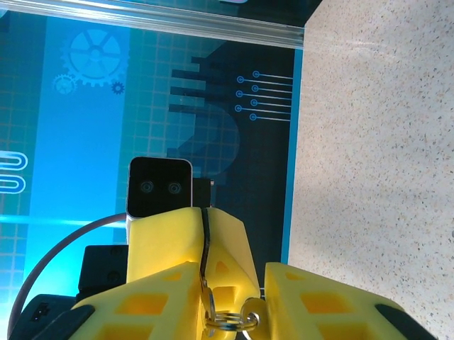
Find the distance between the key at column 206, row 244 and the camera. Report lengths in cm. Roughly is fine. 9 cm
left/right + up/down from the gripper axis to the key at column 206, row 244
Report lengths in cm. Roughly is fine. left: 1 cm, up: 1 cm
